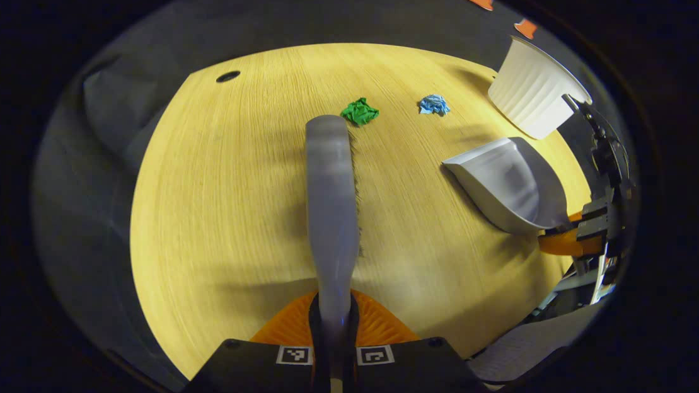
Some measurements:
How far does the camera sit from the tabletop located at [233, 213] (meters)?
roughly 0.176 meters
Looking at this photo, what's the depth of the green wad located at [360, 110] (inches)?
roughly 9.2 inches
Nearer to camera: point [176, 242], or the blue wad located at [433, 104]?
point [176, 242]
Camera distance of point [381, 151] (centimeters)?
roughly 22.3 centimeters
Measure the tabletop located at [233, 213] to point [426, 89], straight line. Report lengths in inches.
roughly 14.8 inches
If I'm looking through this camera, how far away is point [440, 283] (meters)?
roughly 0.165 meters
